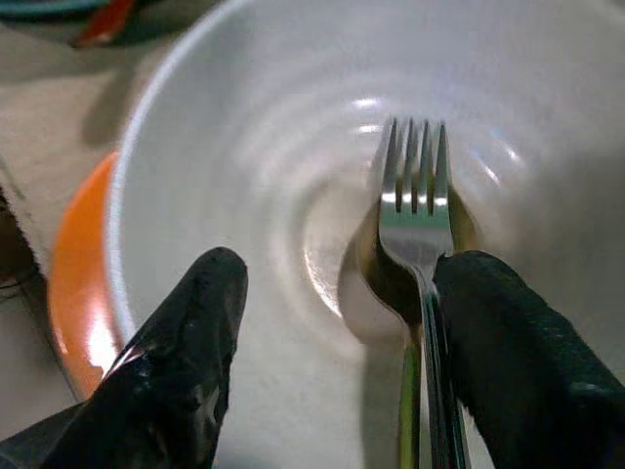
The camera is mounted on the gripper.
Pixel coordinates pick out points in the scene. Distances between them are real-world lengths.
pixel 392,45 / pixel 604,164 distance: 3.1 inches.
depth of the spoon: 5.4 inches.
measured depth of pixel 289,201: 5.8 inches.
